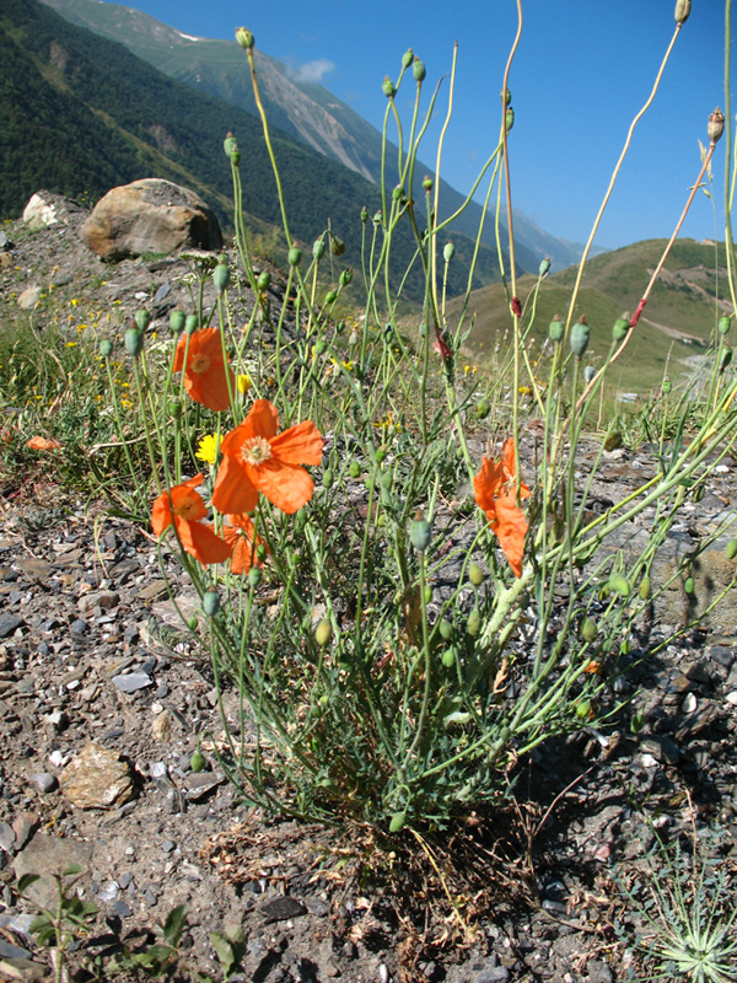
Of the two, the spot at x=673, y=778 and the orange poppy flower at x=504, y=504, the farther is the spot at x=673, y=778.
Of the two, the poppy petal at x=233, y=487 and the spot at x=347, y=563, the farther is the spot at x=347, y=563.
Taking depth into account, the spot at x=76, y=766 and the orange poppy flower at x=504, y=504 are 10.5 in apart.
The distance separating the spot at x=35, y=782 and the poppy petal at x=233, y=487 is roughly 8.3 in.
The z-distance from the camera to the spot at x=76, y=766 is 15.7 in.
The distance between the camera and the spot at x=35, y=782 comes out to 15.5 in.
